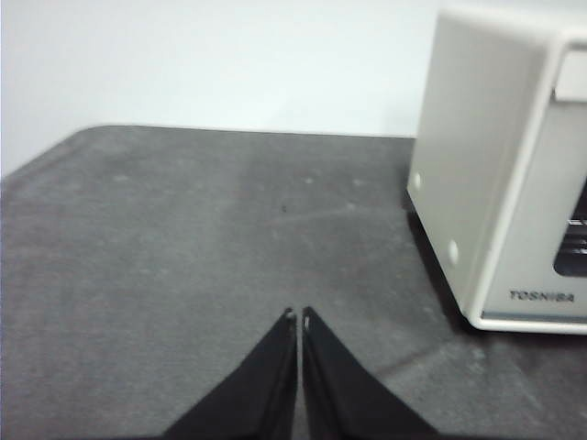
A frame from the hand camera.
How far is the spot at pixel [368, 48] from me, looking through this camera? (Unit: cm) 63.9 centimeters, roughly.
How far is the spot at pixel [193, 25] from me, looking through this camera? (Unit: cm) 62.6 centimeters, roughly.
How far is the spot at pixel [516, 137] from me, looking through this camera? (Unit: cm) 21.8 centimeters, roughly.
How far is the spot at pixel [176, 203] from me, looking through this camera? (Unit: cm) 47.4 centimeters, roughly.
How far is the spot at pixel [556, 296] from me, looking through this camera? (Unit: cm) 26.7 centimeters, roughly.
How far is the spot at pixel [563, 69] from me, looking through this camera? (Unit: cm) 19.6 centimeters, roughly.
